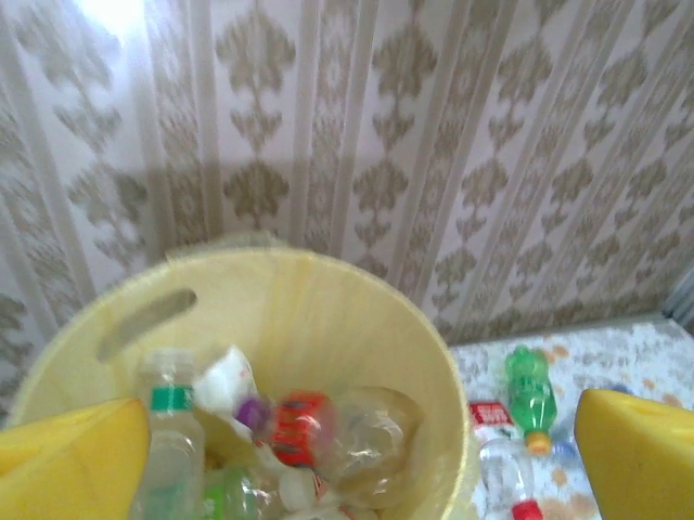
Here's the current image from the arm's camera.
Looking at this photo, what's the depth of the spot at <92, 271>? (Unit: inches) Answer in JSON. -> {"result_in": 17.8}
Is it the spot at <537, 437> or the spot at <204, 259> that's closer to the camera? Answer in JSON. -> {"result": "spot at <204, 259>"}
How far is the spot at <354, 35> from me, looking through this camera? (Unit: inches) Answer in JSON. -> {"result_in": 14.9}
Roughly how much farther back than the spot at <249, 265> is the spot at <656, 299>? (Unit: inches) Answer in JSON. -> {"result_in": 19.4}
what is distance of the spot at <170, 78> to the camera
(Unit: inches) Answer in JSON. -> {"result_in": 14.1}
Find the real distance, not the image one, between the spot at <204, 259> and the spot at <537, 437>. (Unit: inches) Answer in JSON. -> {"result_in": 18.7}
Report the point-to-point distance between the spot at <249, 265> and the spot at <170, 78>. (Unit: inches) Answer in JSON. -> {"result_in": 6.9}
